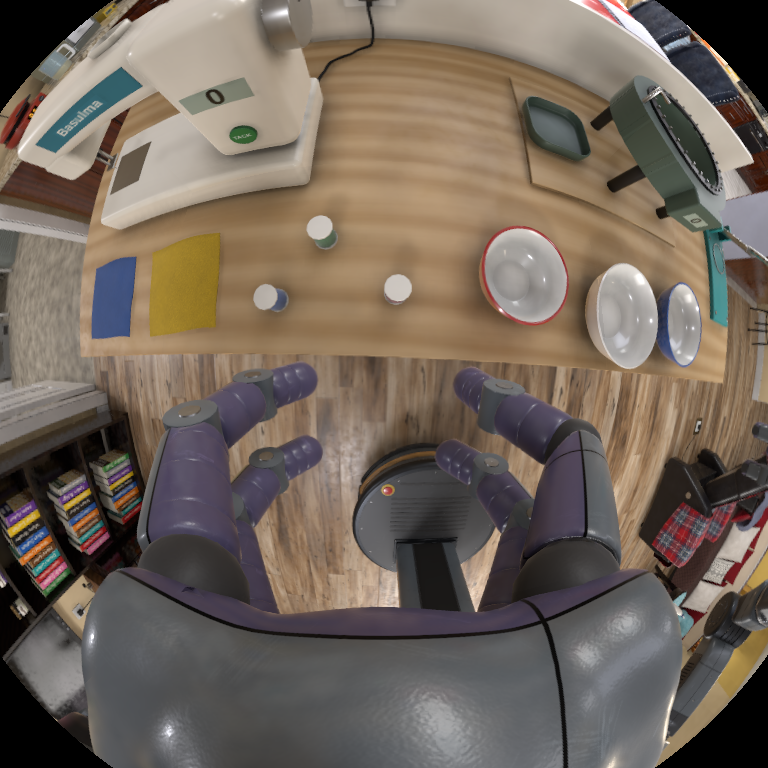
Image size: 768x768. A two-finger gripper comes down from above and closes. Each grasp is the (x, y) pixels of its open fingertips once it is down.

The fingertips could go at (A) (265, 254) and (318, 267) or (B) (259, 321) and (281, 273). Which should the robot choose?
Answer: B

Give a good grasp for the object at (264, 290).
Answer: [[269, 319], [280, 280]]

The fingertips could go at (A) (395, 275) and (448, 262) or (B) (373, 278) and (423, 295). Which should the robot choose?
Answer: B

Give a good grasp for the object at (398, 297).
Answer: [[376, 283], [416, 299]]

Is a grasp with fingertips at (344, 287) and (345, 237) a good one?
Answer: No

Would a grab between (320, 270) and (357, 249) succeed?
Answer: No

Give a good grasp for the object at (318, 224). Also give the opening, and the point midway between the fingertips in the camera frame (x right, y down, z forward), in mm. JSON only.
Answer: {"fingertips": [[306, 246], [342, 225]], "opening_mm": 50, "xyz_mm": [-72, -180, 307]}

